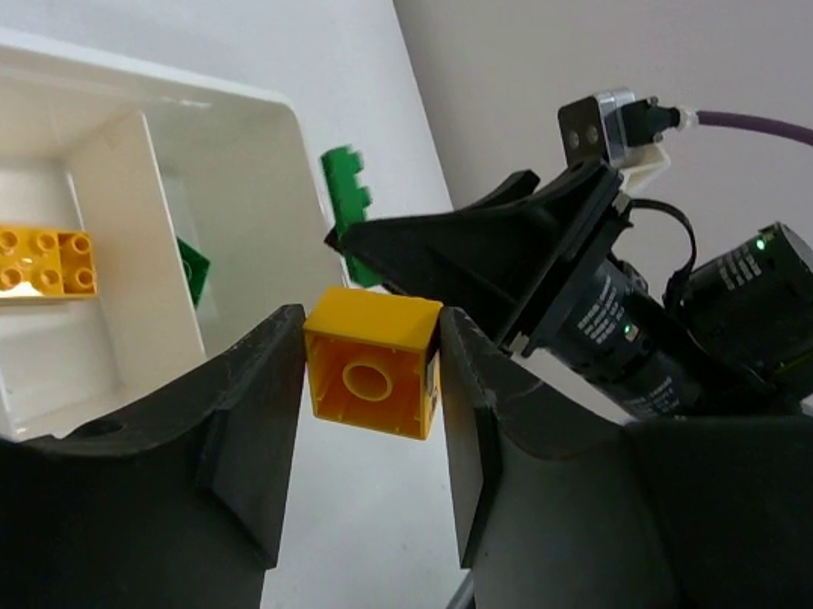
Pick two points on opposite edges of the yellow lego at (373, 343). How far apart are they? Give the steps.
Physical span ≈ 3.5 cm
Edges: (361, 427), (381, 295)
Apparent span = sqrt((381 - 361)^2 + (427 - 295)^2) = 134 px
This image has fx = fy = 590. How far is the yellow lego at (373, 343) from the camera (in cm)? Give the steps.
Distance = focal length * physical span / apparent span = 590 * 3.5 / 134 = 15.4 cm
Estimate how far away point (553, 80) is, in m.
0.733
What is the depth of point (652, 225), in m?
0.698
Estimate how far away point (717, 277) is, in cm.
27.7
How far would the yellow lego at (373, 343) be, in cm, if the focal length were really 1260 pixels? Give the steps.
Distance = focal length * physical span / apparent span = 1260 * 3.5 / 134 = 32.9 cm
